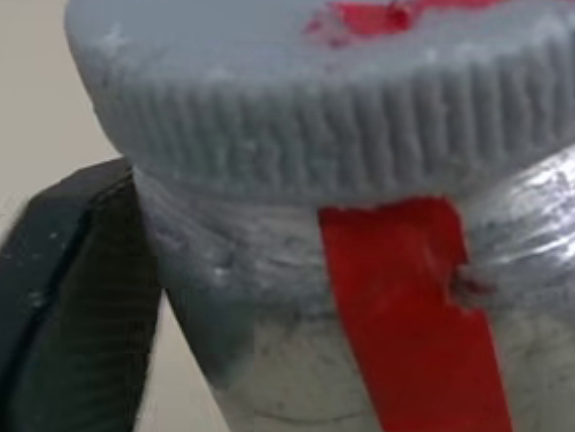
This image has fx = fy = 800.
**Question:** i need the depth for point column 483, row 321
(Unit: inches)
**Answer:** ~2.4 in

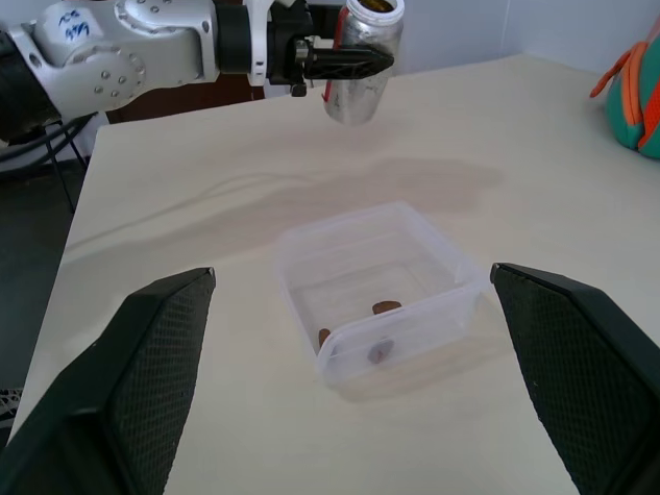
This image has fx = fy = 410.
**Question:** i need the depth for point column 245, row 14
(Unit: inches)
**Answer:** ~11.0 in

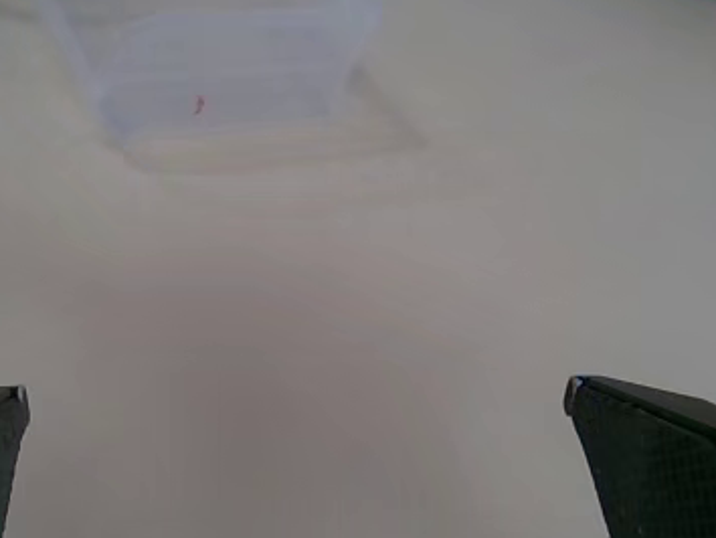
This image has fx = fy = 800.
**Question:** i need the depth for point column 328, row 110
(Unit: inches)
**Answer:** ~12.5 in

